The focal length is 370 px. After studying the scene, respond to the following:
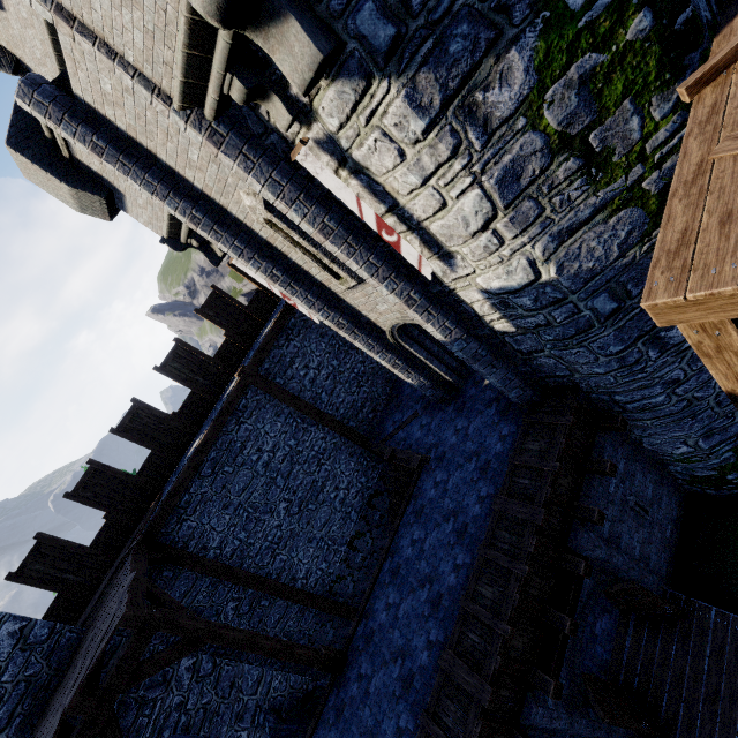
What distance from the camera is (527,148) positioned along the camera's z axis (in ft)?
15.3

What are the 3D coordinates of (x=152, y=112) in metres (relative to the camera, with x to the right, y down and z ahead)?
(-3.55, -4.22, 6.06)

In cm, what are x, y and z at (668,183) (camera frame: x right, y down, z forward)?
(405, -250, 499)

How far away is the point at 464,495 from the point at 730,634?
19.7ft

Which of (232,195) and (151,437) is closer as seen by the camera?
(232,195)

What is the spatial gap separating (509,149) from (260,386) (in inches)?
355

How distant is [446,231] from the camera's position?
5.57 meters

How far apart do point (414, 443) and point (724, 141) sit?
29.7 ft

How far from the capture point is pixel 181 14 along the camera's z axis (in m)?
3.76

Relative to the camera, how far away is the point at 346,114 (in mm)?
4578

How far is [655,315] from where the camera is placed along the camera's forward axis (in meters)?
3.19

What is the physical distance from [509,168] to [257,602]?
494 inches

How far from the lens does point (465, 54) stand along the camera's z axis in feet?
13.5

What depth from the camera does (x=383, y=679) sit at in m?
7.68

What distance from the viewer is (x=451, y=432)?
1007cm

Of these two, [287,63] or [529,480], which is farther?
[529,480]

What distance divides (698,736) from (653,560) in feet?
10.3

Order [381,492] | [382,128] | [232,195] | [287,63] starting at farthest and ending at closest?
[381,492]
[232,195]
[382,128]
[287,63]

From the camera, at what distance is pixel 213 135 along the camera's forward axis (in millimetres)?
5207

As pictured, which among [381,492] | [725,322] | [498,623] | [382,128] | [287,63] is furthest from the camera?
[381,492]

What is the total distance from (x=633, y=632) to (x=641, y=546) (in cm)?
211

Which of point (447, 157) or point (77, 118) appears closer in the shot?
point (447, 157)

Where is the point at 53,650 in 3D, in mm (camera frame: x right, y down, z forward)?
(-6480, 5793, 7582)
